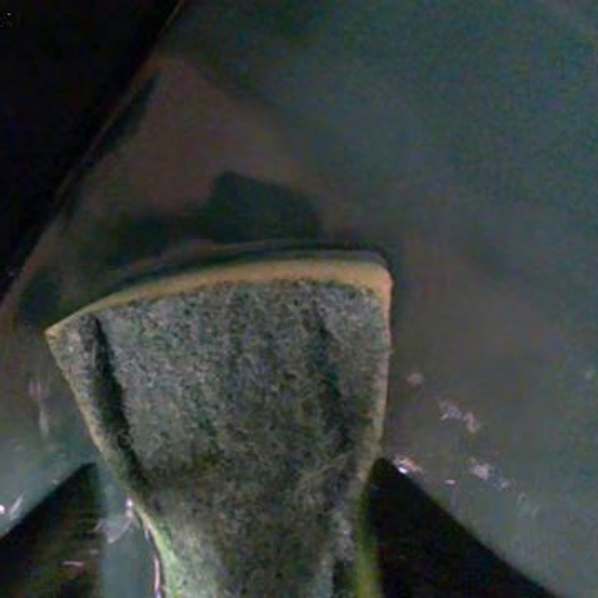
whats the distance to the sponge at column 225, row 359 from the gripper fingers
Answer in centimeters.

around 2.8 cm

